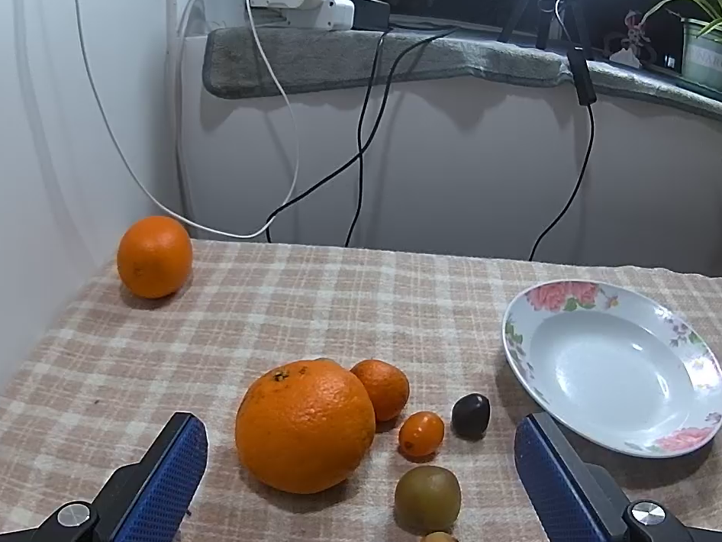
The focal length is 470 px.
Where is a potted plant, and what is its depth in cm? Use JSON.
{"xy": [721, 38], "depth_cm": 45.9}
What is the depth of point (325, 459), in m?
0.211
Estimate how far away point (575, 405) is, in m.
0.283
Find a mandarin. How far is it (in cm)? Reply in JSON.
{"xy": [382, 388], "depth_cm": 26.6}
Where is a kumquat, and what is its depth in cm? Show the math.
Pixel: (421, 433)
Edges: (409, 459), (432, 412)
Apparent span = sqrt((432 - 409)^2 + (459 - 412)^2) = 52 px
Real span ≈ 3.0 cm
Depth = focal length * real span / apparent span = 470 * 3.0 / 52 = 27.1 cm
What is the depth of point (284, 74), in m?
0.501
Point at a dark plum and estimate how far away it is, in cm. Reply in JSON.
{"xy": [471, 414], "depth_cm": 26.6}
